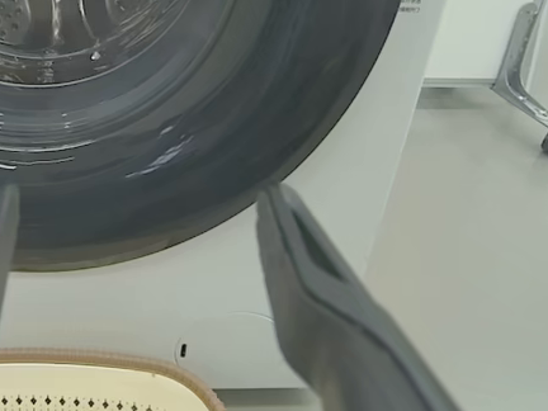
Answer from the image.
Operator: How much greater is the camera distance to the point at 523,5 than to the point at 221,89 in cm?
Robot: by 80.6 cm
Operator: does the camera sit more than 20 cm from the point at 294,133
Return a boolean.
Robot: true
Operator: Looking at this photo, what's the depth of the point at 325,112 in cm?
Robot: Close to 42.4 cm.
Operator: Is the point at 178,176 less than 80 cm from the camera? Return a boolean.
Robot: true
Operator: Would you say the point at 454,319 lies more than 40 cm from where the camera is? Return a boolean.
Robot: true
